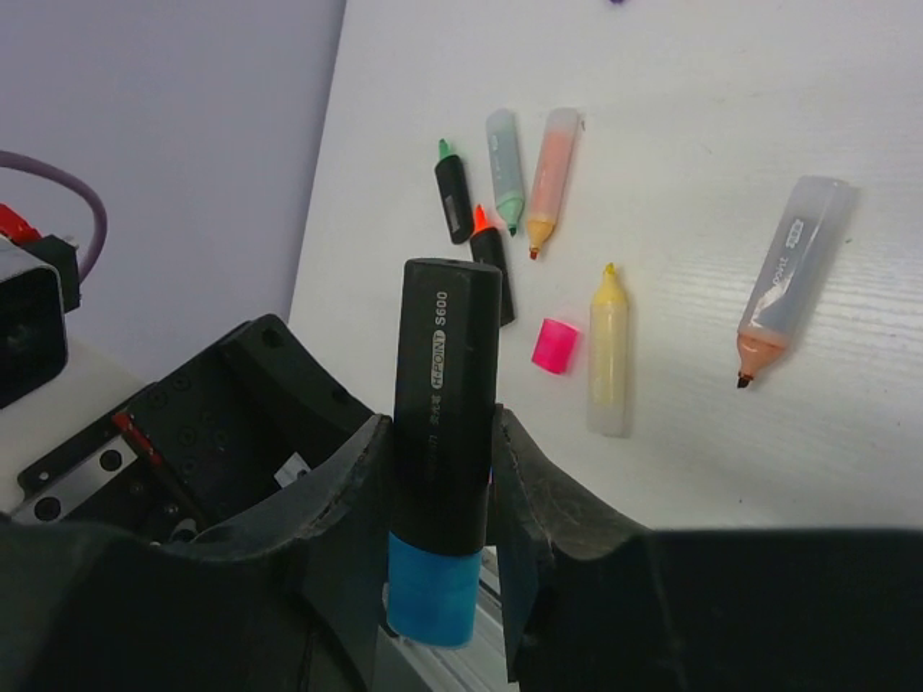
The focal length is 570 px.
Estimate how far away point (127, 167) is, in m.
0.618
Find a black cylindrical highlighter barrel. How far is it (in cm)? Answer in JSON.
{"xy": [450, 303], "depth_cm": 13.0}
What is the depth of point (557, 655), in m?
0.060
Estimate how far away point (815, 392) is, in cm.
25.7
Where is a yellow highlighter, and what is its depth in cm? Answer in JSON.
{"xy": [610, 303], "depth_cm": 33.5}
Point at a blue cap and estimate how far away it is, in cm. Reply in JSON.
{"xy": [434, 587], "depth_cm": 13.0}
